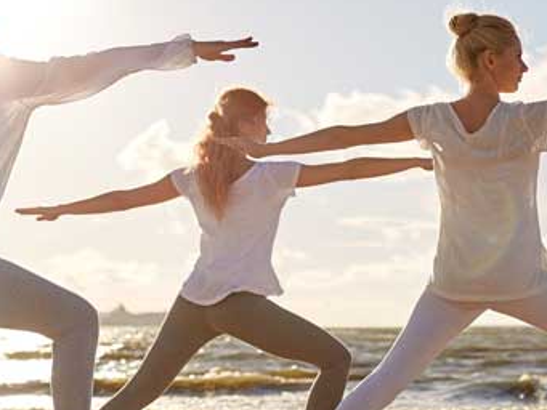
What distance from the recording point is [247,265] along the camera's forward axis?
5.94 m

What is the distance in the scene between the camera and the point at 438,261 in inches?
201

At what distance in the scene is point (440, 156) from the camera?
5036mm

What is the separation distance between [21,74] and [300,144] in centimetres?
120

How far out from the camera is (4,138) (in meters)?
4.69

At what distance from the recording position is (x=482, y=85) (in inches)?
197

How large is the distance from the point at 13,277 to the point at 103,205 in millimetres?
1465

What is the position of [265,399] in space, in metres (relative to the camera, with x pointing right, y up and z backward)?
(-0.12, -3.01, -18.58)

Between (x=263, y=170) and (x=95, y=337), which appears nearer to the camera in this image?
(x=95, y=337)

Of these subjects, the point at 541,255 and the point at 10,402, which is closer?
the point at 541,255

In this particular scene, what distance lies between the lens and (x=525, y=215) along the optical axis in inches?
195

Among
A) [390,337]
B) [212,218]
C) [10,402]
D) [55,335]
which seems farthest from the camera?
[390,337]

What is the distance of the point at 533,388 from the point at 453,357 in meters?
5.93

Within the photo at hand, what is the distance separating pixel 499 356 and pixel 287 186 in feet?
66.3

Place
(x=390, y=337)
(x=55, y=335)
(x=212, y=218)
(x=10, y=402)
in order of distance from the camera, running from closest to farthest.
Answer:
(x=55, y=335) < (x=212, y=218) < (x=10, y=402) < (x=390, y=337)

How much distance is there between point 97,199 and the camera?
20.1ft

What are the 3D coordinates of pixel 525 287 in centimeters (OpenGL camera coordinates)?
(105, -34, -496)

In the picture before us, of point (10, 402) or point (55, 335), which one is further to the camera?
point (10, 402)

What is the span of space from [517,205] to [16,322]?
2.07 m

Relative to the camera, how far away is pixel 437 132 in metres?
4.98

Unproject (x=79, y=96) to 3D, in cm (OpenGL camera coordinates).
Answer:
(-76, 42, -468)

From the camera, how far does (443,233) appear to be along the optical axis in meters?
5.09

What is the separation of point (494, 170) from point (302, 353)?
5.21 feet
